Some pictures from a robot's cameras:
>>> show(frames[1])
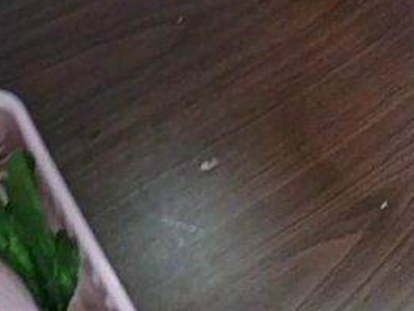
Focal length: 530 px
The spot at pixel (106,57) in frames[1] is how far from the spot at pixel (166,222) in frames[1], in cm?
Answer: 11.9 centimeters
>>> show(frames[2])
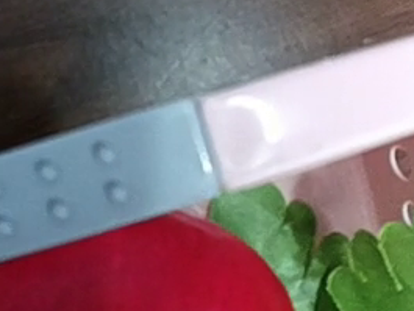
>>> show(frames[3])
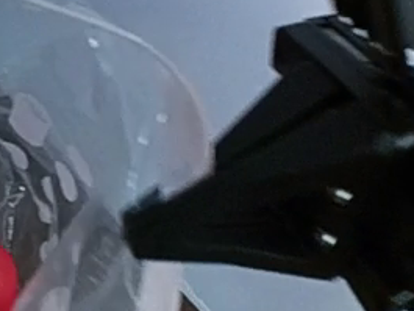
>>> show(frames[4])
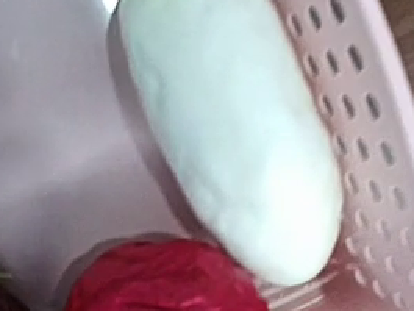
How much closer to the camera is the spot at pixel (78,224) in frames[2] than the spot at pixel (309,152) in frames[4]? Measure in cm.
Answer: 11.2 centimeters
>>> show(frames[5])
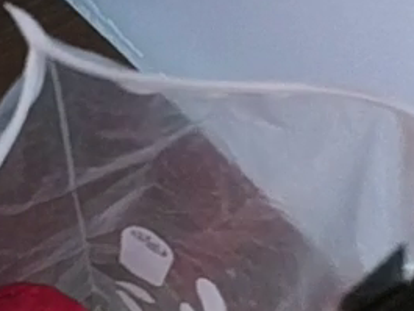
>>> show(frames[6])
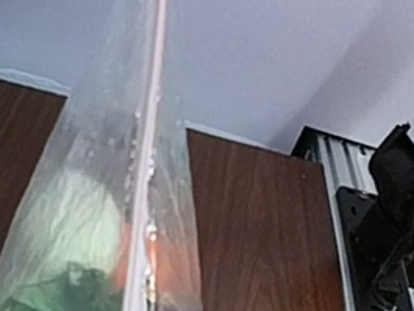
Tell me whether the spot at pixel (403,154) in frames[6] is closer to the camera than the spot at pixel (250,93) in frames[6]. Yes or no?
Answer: yes
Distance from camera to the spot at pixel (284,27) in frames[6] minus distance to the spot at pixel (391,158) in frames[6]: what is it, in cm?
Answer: 14.8 centimeters
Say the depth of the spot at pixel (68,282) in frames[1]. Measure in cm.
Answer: 27.6 centimeters
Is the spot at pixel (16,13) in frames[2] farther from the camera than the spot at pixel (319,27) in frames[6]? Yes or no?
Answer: no
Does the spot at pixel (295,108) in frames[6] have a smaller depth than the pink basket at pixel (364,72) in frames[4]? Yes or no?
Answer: no
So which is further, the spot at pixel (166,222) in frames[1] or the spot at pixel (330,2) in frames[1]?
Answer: the spot at pixel (330,2) in frames[1]
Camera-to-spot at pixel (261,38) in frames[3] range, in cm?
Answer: 58.4 centimeters
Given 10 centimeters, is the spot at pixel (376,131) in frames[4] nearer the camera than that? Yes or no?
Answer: no
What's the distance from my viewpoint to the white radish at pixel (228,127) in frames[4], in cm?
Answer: 15.9 centimeters
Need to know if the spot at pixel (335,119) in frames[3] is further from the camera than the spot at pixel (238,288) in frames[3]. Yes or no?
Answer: no
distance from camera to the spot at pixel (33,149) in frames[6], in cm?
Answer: 55.7 centimeters
